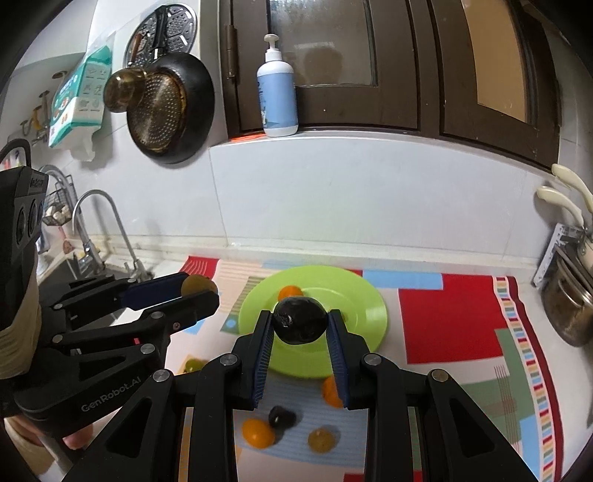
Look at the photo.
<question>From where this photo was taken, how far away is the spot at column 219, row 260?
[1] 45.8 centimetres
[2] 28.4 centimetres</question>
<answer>[1] 45.8 centimetres</answer>
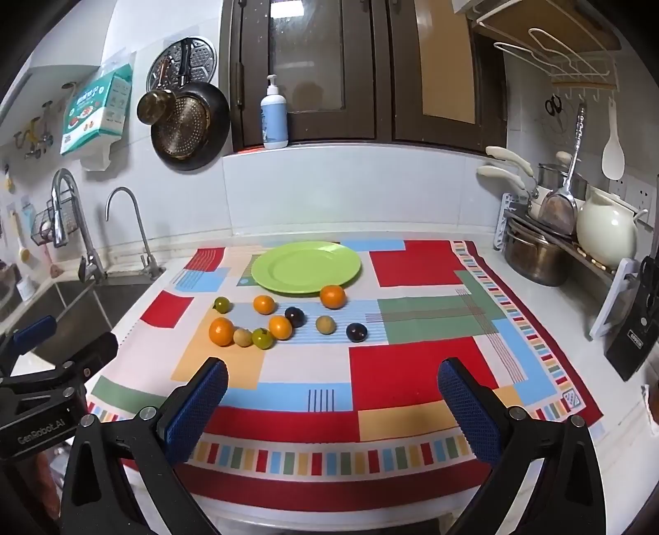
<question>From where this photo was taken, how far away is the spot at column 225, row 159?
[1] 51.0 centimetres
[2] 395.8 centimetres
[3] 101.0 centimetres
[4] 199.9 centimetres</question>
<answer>[1] 51.0 centimetres</answer>
